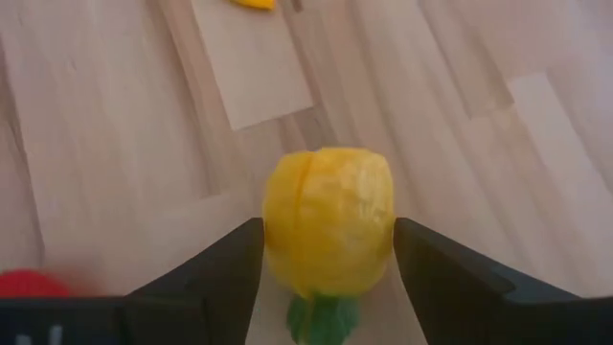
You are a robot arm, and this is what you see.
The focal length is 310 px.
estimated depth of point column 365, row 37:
0.16 metres
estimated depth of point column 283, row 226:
0.11 metres
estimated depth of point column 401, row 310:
0.14 metres
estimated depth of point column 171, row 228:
0.14 metres
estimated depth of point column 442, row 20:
0.16 metres
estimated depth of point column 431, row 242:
0.08 metres
